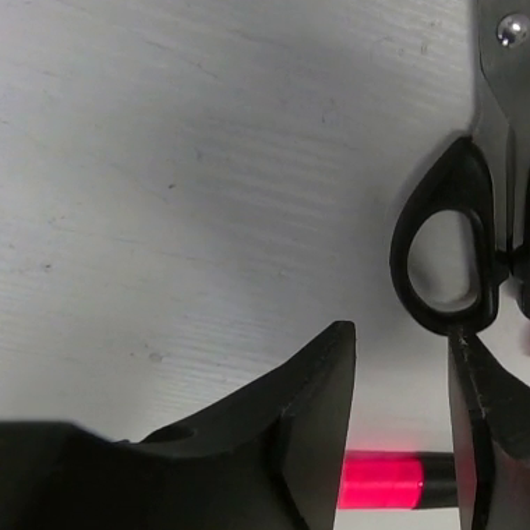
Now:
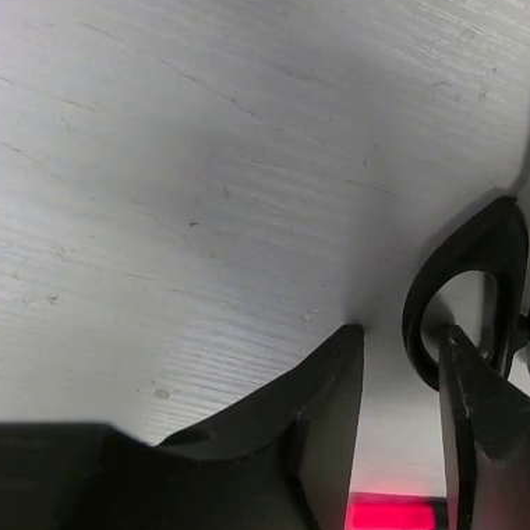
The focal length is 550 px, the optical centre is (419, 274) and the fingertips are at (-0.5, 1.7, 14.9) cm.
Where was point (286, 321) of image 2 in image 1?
[267, 279]
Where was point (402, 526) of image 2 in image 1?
[393, 479]
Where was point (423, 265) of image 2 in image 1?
[399, 216]
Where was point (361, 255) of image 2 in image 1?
[333, 209]
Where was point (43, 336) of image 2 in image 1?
[40, 305]
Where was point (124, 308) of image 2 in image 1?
[114, 273]
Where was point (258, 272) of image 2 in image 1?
[237, 231]
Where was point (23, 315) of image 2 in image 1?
[20, 285]
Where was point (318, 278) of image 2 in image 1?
[294, 233]
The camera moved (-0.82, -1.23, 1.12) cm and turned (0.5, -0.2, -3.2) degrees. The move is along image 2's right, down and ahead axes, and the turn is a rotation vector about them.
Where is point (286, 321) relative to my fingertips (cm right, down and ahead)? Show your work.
Match in image 1: (267, 279)
Lens distortion: small
With the camera's turn undone = (267, 279) rotated by (-0.5, 0.2, 3.2) degrees = (269, 275)
Parallax in y = 275 - 321 = -46 px
Pixels from centre = 275 - 274 = 1 px
Depth = (focal length × move down - pixels from centre × move ahead) / parallax = (550 × (-1.23) - 1 × 1.12) / (-46) = (-676.5 - 1.12) / (-46) = -677.62 / (-46) = 14.7 cm
Right of the camera = (x - centre x) × depth / focal length = (286 - 419) × 14.7 / 550 = -3.6 cm
Down from the camera = (y - centre y) × depth / focal length = (321 - 274) × 14.7 / 550 = 1.3 cm
From the fingertips = (right, down, depth) - fingertips = (-3.6, 1.3, 14.7) - (-0.5, 1.7, 14.9) = (-3.1, -0.4, -0.2) cm
Between the fingers? maybe
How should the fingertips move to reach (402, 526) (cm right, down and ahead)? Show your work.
Match in image 1: (393, 479)
Lens distortion: small
With the camera's turn undone = (393, 479) rotated by (-0.5, 0.2, 3.2) degrees = (383, 483)
Parallax in y = 483 - 526 = -43 px
Pixels from centre = 483 - 274 = 209 px
Depth = (focal length × move down - pixels from centre × move ahead) / parallax = (550 × (-1.23) - 209 × 1.12) / (-43) = (-676.5 - 234.08) / (-43) = -910.58 / (-43) = 21.2 cm
Right of the camera = (x - centre x) × depth / focal length = (402 - 419) × 21.2 / 550 = -0.7 cm
Down from the camera = (y - centre y) × depth / focal length = (526 - 274) × 21.2 / 550 = 9.7 cm
From the fingertips = (right, down, depth) - fingertips = (-0.7, 9.7, 21.2) - (-0.5, 1.7, 14.9) = (-0.2, 8.0, 6.3) cm
Between the fingers? no
